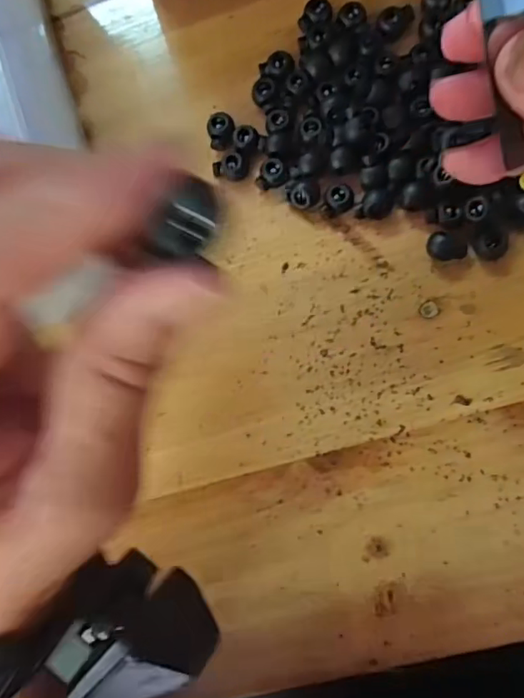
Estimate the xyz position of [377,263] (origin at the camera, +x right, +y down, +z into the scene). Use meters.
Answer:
(0.061, -0.045, 0.289)

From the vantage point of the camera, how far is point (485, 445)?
271mm

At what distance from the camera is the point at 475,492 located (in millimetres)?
269

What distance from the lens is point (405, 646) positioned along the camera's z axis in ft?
0.868

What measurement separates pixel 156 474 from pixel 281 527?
0.071m

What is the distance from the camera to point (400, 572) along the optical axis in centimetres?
27.0

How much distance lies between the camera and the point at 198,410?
29.4 centimetres

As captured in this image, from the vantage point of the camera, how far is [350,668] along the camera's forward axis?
0.266 m

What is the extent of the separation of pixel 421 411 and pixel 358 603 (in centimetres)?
10.0

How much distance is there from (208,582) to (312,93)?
10.34 inches

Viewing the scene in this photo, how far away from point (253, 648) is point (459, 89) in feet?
0.858

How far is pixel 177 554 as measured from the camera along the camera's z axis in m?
0.285

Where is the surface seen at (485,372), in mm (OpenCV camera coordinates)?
(112, 12, 275)

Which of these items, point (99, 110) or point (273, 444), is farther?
point (99, 110)

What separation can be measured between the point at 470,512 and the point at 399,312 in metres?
0.105

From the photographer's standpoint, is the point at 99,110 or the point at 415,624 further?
the point at 99,110

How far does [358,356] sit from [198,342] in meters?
0.085

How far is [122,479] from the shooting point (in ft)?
0.392

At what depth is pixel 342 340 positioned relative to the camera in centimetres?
28.7

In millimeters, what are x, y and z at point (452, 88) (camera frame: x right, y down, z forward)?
(60, -83, 174)

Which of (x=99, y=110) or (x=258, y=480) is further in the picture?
(x=99, y=110)
